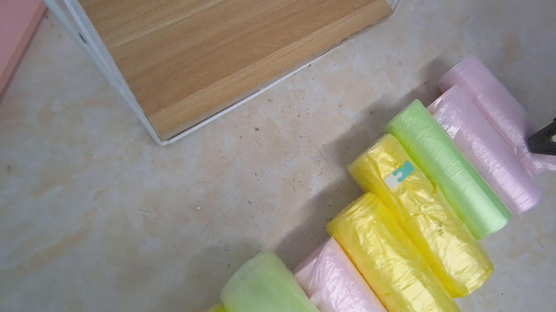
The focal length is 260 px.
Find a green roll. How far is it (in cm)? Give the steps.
Location: (481, 209)
Opposite edges: (434, 183), (465, 158)
Size in the image = sqrt((465 - 434)^2 + (183 - 158)^2) = 40 px
Real size: about 3.4 cm
Distance = focal length * real size / size in the image = 260 * 3.4 / 40 = 22.1 cm
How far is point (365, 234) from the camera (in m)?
0.20
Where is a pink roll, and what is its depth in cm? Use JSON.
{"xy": [501, 110], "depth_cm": 26.3}
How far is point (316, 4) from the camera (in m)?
0.29
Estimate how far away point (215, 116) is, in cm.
24.9
